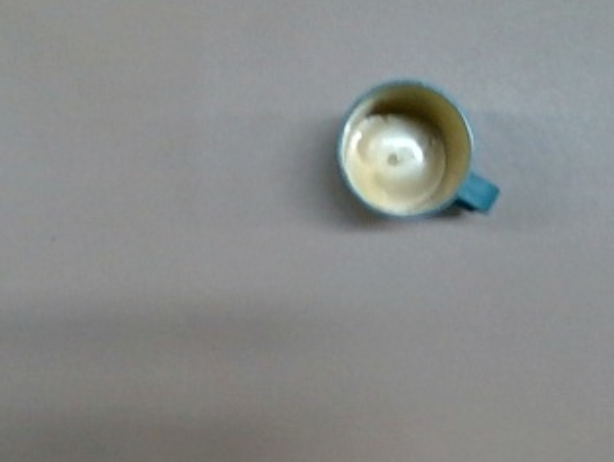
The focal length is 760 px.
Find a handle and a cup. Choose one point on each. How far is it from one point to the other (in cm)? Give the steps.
Handle: at (476, 196), depth ≈ 50.7 cm
Cup: at (405, 143), depth ≈ 54.0 cm
Gap across the image ≈ 6.2 cm
Depth gap = 54.0 - 50.7 = 3.3 cm
Straight-line distance = √(gap across the image² + depth gap²) = √(6.2² + 3.3²) = 7.0 cm
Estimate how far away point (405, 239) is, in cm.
55.6
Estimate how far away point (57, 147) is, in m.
0.555
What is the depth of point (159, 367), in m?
0.580
